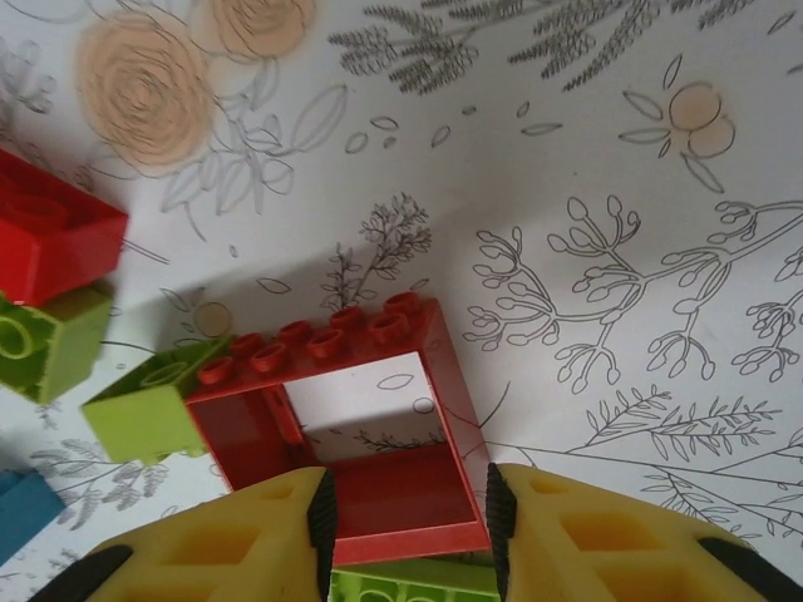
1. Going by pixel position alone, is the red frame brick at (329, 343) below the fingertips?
No
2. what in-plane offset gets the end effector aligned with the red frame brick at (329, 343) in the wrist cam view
Left by 1.9cm, up by 1.4cm
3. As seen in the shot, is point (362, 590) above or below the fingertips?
Below
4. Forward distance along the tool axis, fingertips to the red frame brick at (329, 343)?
3.1cm
